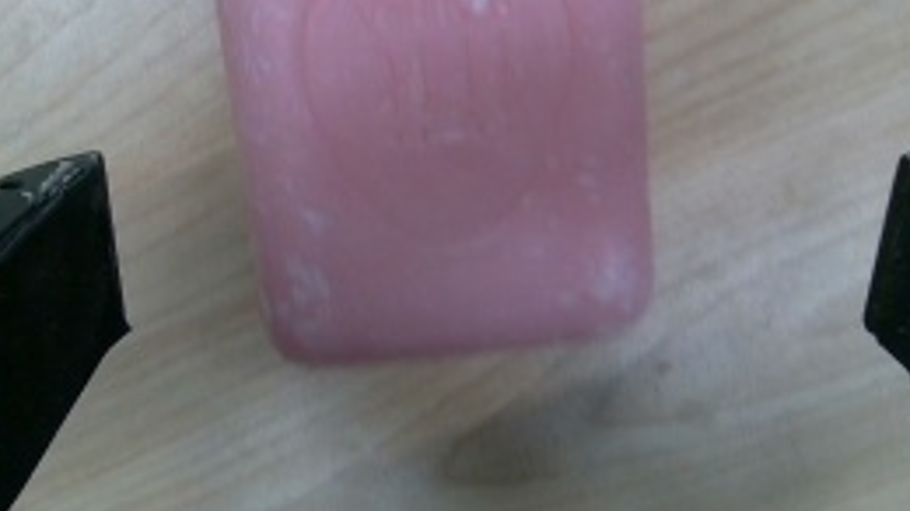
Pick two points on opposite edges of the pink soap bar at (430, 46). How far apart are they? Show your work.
Physical span ≈ 5.0 cm
Edge pixels: (225, 62), (641, 30)
Apparent span = √((641 - 225)² + (62 - 30)²) = 417 px
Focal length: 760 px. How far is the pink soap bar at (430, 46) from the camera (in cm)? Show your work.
Depth = focal length × physical span / apparent span = 760 × 5.0 / 417 = 9.1 cm
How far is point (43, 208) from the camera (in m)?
0.075
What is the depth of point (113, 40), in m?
0.117
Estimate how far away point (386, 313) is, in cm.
9.6
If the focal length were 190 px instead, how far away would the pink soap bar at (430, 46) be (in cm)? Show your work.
Depth = focal length × physical span / apparent span = 190 × 5.0 / 417 = 2.3 cm
